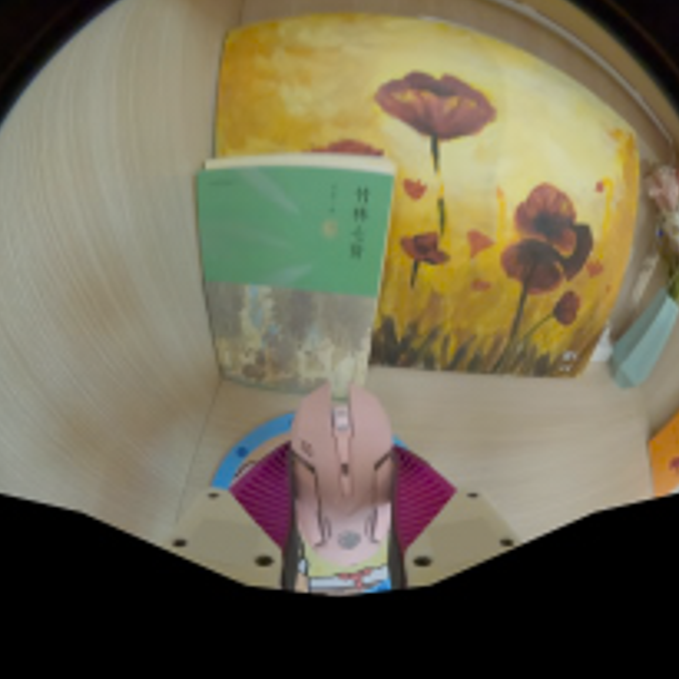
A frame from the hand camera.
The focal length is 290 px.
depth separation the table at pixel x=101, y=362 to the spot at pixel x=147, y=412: 5.3 cm
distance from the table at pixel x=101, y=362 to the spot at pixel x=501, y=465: 37.3 cm
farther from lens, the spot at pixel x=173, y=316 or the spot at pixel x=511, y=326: the spot at pixel x=511, y=326
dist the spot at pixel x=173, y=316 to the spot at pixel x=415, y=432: 26.4 cm
